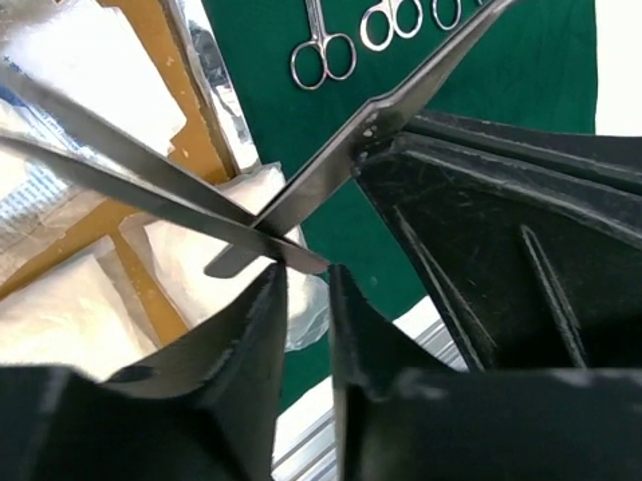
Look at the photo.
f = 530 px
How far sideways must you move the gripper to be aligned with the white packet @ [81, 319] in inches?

It comes to 4.7 inches to the left.

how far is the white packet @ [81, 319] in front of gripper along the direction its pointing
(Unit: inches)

Something like 1.7 inches.

